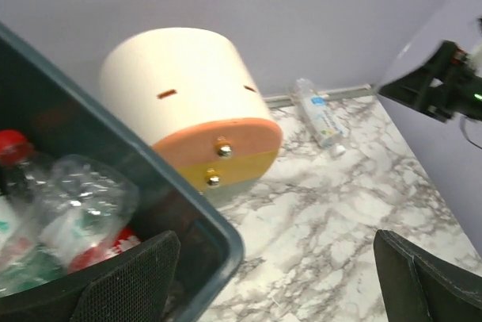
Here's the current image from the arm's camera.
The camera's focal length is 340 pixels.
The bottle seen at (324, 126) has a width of 68 mm.
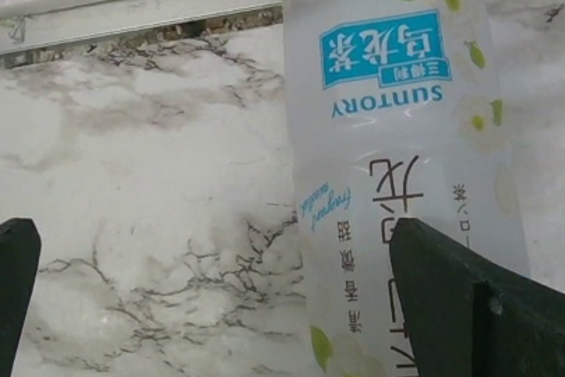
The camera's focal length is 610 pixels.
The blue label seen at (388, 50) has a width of 19 mm.
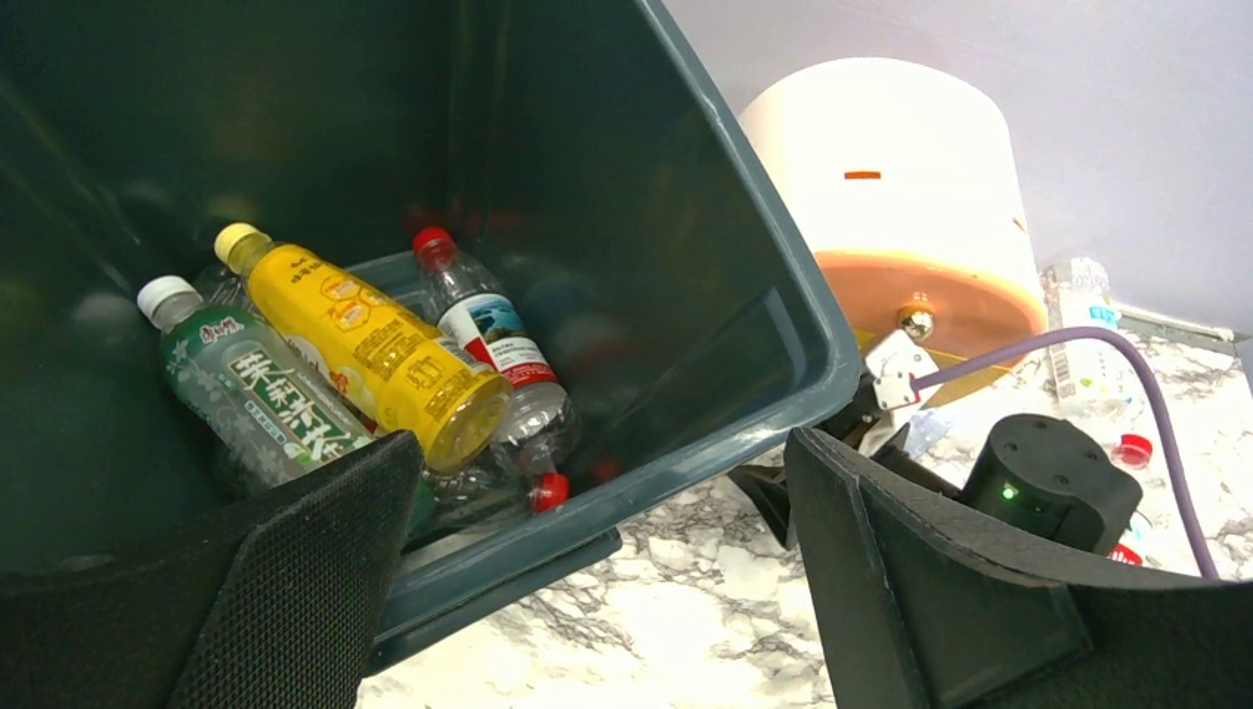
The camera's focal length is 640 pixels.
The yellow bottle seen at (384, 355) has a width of 58 mm.
